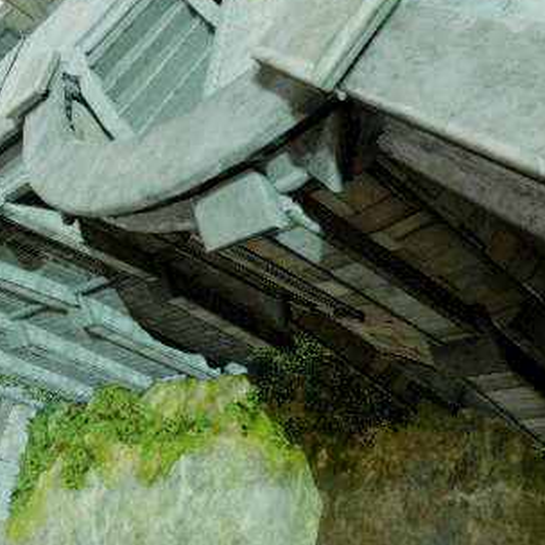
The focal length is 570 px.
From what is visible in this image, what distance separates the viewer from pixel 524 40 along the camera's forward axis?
8.84 feet

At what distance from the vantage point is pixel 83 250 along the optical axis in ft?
42.4

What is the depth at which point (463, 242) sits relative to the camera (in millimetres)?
5692

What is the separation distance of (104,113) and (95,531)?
54.2ft

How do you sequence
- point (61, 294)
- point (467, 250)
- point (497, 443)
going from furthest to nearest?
point (61, 294) > point (497, 443) > point (467, 250)

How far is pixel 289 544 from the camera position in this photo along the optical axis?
50.1 feet

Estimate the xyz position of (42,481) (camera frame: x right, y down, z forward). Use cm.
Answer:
(-890, 795, 2413)

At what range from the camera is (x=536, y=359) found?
8653mm

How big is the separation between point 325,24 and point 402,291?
363 cm

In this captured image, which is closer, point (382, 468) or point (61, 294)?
point (382, 468)

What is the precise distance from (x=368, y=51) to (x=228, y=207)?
1.92 m

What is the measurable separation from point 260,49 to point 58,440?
74.7 ft

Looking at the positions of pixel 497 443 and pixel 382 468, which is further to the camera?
pixel 382 468

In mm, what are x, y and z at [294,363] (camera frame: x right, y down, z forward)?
(664, 2432, 16440)

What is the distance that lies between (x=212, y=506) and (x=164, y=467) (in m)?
2.70

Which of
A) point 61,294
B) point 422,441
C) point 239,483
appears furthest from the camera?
point 239,483

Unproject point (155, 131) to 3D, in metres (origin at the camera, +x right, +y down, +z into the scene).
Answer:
(-1.11, -1.36, 5.40)

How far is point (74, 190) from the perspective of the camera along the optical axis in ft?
20.4

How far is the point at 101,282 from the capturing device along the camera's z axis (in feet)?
49.5

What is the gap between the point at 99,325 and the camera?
54.1 feet

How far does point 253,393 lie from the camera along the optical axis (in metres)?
18.1

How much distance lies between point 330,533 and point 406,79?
534 inches

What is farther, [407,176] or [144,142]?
[144,142]
